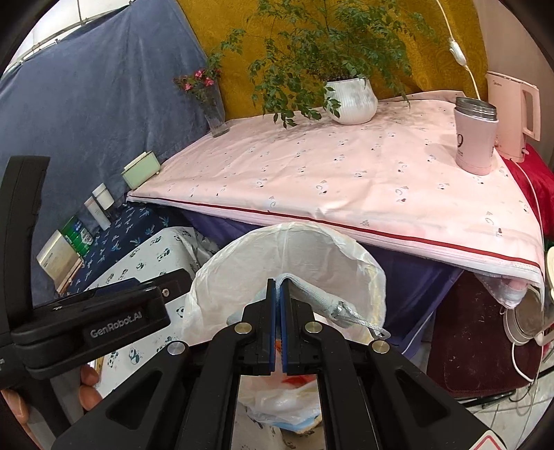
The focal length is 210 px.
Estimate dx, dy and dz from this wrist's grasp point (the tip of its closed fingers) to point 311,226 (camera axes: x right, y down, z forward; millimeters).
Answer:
(45, -44, 168)

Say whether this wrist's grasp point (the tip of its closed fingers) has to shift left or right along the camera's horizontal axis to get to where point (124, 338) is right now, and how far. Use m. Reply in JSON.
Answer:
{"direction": "left", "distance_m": 0.069}

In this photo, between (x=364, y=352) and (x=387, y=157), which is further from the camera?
(x=387, y=157)

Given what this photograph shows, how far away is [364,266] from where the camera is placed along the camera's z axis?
0.749 feet

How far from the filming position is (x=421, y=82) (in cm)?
46.9

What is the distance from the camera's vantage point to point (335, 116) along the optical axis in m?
0.53

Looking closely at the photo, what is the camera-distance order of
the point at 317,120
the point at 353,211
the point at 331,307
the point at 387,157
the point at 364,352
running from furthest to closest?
1. the point at 317,120
2. the point at 387,157
3. the point at 353,211
4. the point at 331,307
5. the point at 364,352

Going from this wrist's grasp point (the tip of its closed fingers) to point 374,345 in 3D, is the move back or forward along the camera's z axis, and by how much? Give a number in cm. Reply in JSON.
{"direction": "back", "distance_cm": 6.3}

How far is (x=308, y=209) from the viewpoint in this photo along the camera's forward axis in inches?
11.68

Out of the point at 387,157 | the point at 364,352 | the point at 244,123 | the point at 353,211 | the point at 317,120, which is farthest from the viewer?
the point at 244,123

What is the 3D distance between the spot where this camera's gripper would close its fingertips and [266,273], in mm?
247

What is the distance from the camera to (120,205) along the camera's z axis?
3.016 feet

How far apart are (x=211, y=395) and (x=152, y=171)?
1.05 m

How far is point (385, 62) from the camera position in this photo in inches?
12.95

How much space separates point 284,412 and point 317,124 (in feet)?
2.31

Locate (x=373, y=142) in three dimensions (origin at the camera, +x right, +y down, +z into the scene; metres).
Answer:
(0.206, -0.197, 0.407)

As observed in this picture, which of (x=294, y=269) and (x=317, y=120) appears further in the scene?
(x=317, y=120)

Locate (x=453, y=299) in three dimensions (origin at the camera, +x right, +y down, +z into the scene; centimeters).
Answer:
(42.6, 16.3, 37.6)

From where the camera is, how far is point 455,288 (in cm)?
38.5

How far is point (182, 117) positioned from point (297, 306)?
4.198 ft

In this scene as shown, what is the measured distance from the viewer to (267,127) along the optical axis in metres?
0.78

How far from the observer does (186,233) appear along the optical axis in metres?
0.53

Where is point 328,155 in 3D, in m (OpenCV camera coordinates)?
(0.104, -0.163, 0.423)

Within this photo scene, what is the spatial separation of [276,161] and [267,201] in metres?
0.18

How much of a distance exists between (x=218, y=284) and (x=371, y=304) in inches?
8.82

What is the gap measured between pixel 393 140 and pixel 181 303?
0.52 meters
